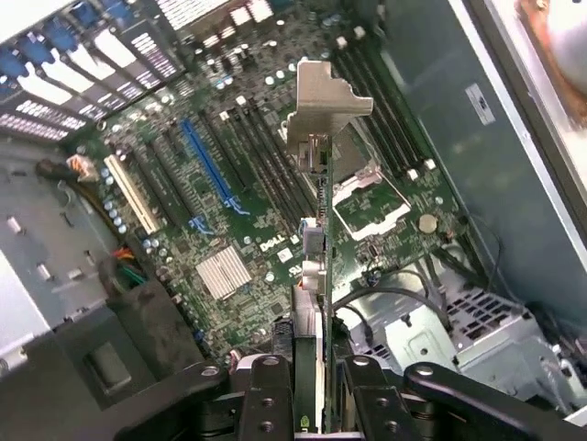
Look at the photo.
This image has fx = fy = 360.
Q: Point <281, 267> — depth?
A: 379 millimeters
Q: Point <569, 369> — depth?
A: 250 millimeters
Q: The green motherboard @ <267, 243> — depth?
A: 376 millimeters
